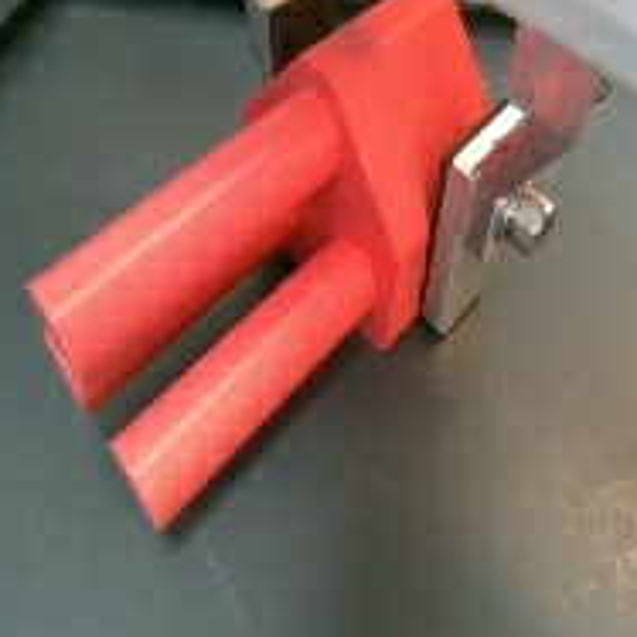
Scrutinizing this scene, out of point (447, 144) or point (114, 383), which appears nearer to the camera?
point (114, 383)

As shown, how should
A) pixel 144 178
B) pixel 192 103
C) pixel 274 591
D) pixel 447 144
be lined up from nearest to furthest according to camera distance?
pixel 274 591 → pixel 447 144 → pixel 144 178 → pixel 192 103

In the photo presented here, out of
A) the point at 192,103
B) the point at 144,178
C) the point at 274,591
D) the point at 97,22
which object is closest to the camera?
the point at 274,591

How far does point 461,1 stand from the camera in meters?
0.205

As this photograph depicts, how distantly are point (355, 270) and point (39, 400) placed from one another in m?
0.080

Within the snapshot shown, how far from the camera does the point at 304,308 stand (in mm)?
124

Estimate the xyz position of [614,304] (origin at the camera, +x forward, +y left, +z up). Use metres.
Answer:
(0.139, -0.079, 0.003)

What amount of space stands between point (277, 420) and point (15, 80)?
158 millimetres

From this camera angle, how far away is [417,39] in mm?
127

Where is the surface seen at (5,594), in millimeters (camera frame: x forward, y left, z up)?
(107, 62, -41)

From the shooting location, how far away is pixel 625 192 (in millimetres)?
162

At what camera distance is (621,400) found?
0.124 meters

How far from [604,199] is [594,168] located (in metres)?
0.012

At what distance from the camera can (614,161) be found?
6.67 inches

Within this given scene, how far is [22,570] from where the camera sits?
0.109m

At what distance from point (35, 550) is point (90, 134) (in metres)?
0.114

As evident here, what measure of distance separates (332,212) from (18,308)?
8.7 cm

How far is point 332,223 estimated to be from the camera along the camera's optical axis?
137 mm

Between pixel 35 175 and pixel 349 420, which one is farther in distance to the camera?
pixel 35 175

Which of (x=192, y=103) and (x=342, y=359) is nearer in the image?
(x=342, y=359)

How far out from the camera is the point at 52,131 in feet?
0.615

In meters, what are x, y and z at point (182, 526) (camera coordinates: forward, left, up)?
(0.113, 0.029, -0.033)
